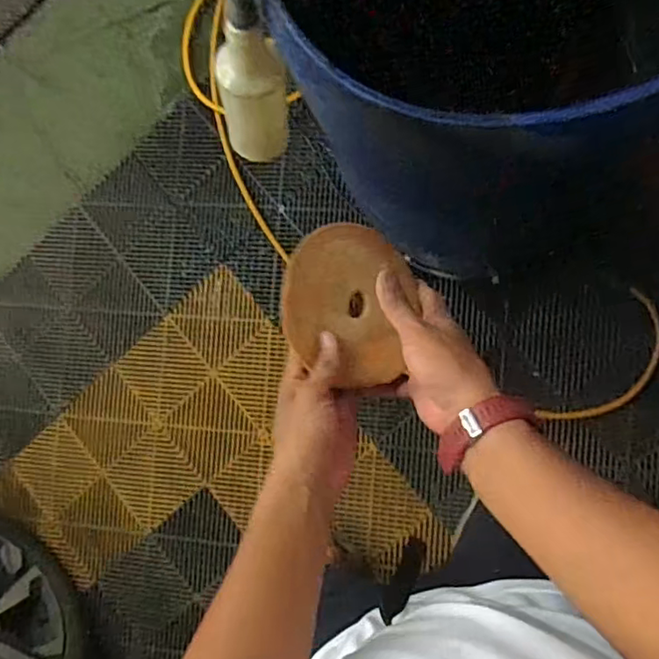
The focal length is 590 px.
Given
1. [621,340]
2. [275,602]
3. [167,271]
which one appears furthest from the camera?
[167,271]

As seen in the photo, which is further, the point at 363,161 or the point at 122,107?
the point at 122,107

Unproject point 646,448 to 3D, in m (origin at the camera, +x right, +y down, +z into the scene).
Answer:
(0.697, 0.263, 1.295)

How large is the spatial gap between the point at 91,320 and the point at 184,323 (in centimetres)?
25.4

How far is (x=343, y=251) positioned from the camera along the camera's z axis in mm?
531

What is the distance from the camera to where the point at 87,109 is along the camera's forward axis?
1.64m

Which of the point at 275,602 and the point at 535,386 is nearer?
the point at 275,602

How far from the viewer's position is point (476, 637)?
386 mm

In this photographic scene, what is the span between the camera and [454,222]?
4.452ft

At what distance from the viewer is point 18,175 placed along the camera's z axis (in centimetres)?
168.4

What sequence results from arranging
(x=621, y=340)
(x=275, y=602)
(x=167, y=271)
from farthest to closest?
(x=167, y=271)
(x=621, y=340)
(x=275, y=602)

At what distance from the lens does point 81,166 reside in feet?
5.42

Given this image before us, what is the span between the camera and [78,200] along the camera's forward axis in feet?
5.41

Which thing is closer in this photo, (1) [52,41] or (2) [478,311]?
(2) [478,311]

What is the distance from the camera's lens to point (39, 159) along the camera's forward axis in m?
1.67

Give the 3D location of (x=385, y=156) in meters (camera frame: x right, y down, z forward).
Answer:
(0.127, -0.391, 1.352)

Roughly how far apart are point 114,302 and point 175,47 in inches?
26.84

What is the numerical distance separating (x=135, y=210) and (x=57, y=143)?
0.33 meters

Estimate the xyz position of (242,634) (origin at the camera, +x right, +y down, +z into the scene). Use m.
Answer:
(-0.056, 0.198, 0.381)

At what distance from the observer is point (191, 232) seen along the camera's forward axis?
1.54 meters

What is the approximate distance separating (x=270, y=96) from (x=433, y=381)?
45.6 cm

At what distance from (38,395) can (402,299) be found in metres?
1.39

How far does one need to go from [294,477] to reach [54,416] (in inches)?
52.19
